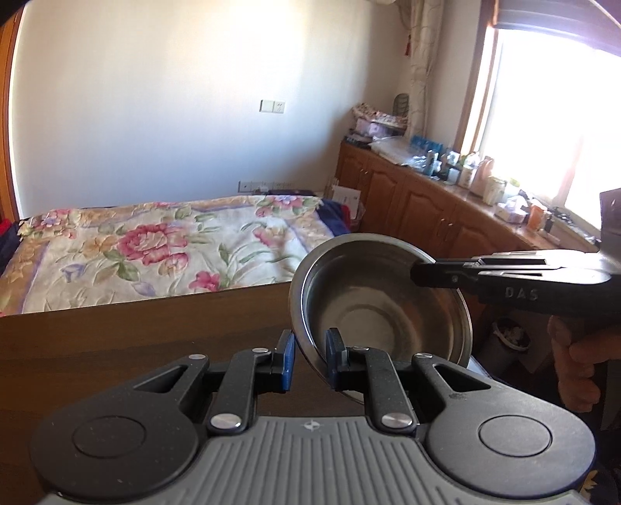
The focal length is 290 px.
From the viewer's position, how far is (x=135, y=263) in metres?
0.792

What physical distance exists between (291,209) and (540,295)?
1226mm

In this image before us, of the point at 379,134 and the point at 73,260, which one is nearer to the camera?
the point at 73,260

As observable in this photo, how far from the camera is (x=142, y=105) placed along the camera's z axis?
1358 millimetres

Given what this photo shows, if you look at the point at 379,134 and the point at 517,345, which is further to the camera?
the point at 379,134

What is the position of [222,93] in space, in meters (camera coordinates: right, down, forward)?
(-0.591, -1.144, 1.550)

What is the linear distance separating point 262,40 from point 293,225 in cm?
135.2

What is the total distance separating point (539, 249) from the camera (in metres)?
0.910

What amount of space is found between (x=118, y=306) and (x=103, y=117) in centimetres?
175.9

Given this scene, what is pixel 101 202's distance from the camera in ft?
5.113

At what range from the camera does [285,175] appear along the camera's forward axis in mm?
2083

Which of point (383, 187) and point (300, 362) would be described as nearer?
point (300, 362)

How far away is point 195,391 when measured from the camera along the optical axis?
0.253 feet

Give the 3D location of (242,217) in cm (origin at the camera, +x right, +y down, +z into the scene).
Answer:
(-29.5, -22.3, 116.8)

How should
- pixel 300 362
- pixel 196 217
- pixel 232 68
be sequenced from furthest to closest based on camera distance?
pixel 232 68 > pixel 196 217 > pixel 300 362

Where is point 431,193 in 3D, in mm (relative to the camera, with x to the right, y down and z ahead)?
(621, -408, 1406)

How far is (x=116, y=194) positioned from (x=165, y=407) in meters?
2.085

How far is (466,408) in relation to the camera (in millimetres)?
61

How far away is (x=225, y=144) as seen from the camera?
5.792ft

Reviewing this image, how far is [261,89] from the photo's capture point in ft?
5.364

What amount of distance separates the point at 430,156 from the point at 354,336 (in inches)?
62.24

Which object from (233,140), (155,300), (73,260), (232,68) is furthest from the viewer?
(233,140)

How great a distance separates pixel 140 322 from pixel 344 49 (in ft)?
7.171
